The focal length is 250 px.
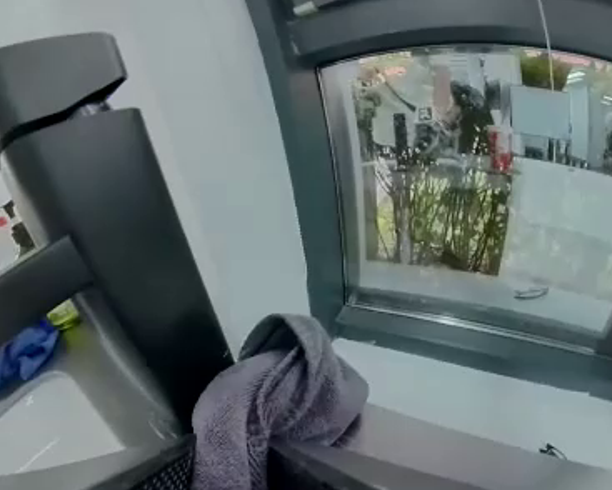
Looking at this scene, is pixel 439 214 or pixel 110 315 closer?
pixel 110 315

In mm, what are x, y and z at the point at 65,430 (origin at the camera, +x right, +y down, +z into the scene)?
(-183, 138, 100)

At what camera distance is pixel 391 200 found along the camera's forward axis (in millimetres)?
606

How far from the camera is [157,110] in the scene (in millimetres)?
221

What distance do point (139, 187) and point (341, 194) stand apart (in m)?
0.523

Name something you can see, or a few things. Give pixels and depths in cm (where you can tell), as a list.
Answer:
- faucet (94, 219): 5.5 cm
- window (509, 187)
- grey cloth (252, 454): 7.3 cm

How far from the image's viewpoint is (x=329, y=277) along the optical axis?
56.5cm

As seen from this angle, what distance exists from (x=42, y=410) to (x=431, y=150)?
723 millimetres

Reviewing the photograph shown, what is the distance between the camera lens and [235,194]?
0.321 metres

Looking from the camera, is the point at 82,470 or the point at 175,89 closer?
the point at 82,470

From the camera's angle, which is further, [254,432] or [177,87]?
[177,87]

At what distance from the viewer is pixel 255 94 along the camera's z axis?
0.355 m

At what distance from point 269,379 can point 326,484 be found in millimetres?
50

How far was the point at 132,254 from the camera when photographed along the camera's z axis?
6.6cm

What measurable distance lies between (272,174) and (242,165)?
0.066 m

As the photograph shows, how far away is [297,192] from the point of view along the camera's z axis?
1.459 feet

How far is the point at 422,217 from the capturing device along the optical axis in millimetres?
592

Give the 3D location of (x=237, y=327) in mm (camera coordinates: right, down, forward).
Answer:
(-93, 113, 327)
